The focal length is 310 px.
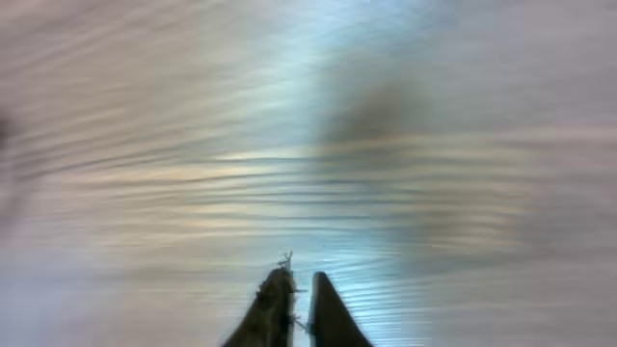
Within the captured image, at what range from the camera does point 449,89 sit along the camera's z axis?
0.156 m

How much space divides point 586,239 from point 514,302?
0.052 metres

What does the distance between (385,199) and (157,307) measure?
191mm

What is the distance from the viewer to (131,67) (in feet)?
0.605

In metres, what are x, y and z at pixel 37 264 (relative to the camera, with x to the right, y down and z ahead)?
(-0.215, 0.074, 0.248)

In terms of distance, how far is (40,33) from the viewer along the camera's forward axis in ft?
0.620

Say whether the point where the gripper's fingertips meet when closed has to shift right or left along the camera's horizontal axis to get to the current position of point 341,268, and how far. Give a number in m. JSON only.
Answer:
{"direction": "right", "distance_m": 0.023}

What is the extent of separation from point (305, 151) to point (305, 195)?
0.087ft

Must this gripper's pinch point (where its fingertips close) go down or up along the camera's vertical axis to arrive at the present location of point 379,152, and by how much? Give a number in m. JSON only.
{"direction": "up", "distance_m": 0.045}

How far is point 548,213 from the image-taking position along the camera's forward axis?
6.47 inches

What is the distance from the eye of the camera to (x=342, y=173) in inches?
7.05

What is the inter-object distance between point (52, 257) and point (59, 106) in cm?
12.3

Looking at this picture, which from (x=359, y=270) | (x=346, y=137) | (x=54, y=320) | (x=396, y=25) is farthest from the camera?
(x=54, y=320)

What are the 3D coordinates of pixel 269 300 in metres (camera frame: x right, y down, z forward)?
(-0.008, 0.030, 0.072)

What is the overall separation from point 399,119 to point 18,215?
28.4cm

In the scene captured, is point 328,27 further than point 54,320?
No

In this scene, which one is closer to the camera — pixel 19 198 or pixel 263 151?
pixel 263 151

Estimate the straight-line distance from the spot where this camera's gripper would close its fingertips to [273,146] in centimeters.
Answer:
10.2

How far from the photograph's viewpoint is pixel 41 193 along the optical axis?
22.6 cm

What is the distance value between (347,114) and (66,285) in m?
0.260

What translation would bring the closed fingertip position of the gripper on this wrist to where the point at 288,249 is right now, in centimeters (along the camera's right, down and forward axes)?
(-1.1, 1.5, 10.5)

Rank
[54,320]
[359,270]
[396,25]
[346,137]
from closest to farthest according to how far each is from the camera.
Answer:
[396,25], [346,137], [359,270], [54,320]

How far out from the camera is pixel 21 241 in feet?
0.799

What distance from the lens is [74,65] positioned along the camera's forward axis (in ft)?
0.626

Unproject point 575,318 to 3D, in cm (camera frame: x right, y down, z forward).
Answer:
(15.4, 8.4, 17.8)

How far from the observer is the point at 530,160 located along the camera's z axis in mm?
158
